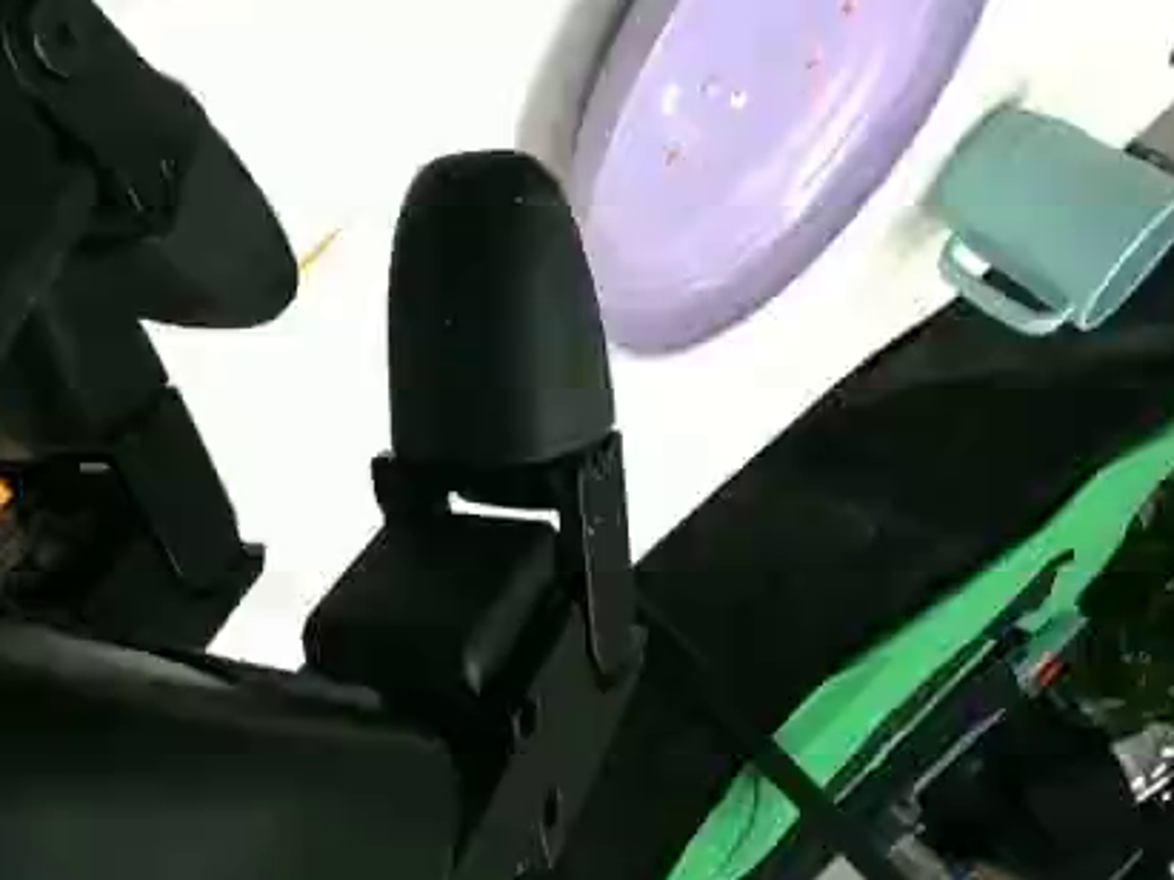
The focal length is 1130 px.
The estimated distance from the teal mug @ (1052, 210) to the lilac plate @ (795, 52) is 207 millimetres.
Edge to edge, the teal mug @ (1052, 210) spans 113 millimetres.
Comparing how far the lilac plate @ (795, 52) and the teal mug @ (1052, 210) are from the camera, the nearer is the lilac plate.
